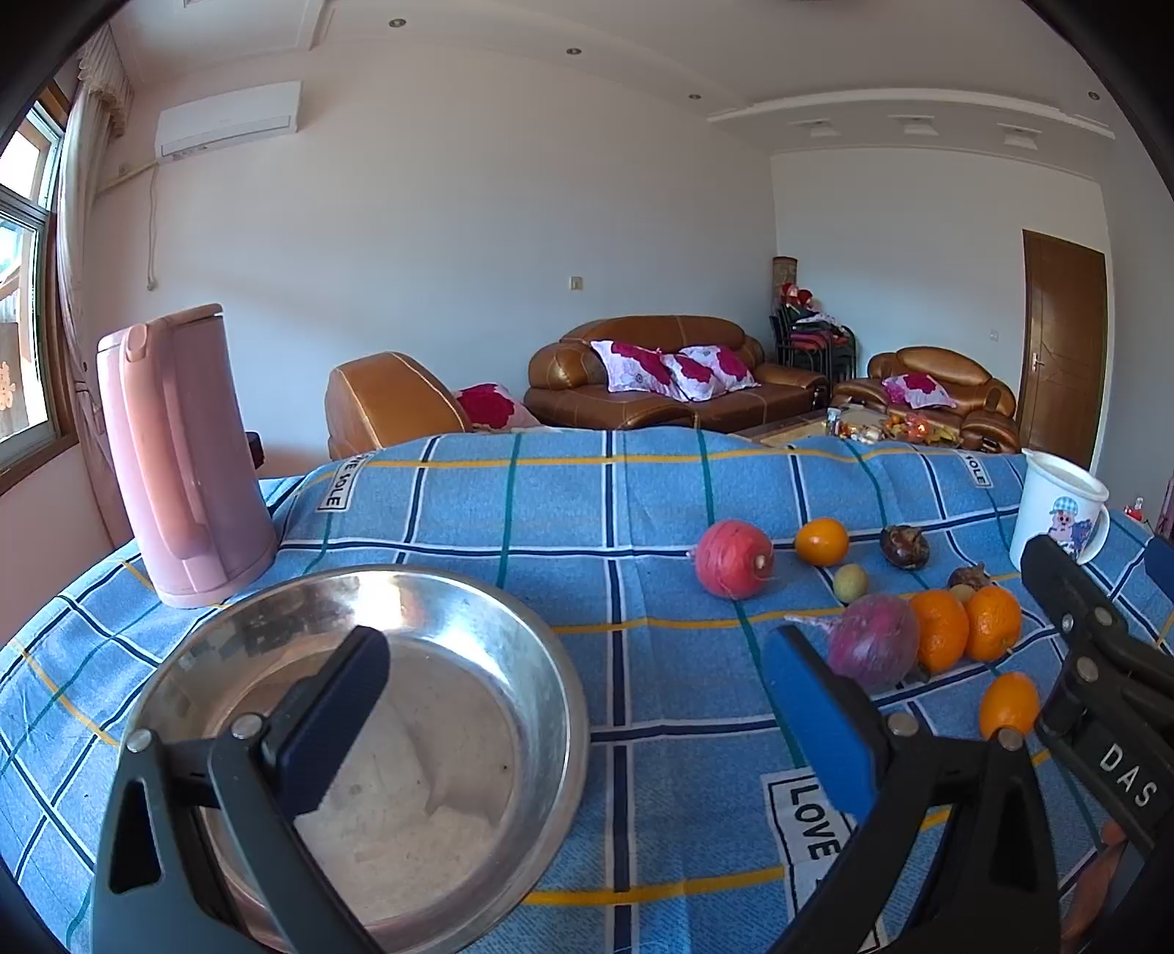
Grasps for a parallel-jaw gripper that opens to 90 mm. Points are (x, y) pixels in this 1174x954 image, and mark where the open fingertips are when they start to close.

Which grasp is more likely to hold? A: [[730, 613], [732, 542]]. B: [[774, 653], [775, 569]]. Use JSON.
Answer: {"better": "A", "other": "slips"}

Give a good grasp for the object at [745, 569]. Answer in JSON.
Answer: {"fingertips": [[678, 552], [791, 596]]}

